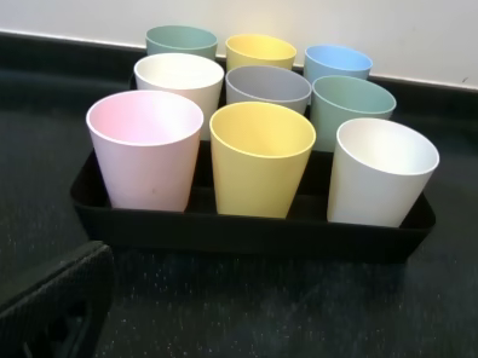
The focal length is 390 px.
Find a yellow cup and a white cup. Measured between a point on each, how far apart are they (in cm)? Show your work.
Yellow cup: at (261, 134), depth ≈ 30.3 cm
White cup: at (386, 156), depth ≈ 30.4 cm
Difference across the image ≈ 9.8 cm
Depth difference = 30.4 - 30.3 = 0.1 cm
Straight-line distance = √(difference across the image² + depth difference²) = √(9.8² + 0.1²) = 9.8 cm
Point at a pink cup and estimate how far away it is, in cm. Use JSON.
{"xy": [144, 122], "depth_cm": 29.3}
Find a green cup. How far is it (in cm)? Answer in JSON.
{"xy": [362, 102], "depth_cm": 37.7}
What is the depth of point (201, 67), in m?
0.356
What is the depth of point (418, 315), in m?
0.267
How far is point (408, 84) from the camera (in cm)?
50.1
